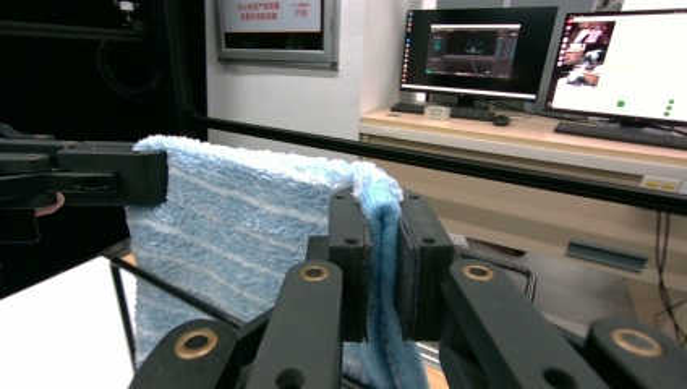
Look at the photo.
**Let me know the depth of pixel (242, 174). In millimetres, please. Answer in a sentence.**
Pixel (242, 174) appears at a camera distance of 146 millimetres.

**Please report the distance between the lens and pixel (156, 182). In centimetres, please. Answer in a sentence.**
Pixel (156, 182) lies at roughly 15.5 centimetres from the camera.

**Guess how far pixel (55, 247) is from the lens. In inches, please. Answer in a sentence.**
From the viewpoint of this photo, pixel (55, 247) is 57.6 inches away.

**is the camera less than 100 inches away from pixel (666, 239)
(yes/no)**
yes

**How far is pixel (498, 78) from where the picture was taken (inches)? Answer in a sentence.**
The depth of pixel (498, 78) is 60.2 inches.

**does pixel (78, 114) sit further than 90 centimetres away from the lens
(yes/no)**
yes

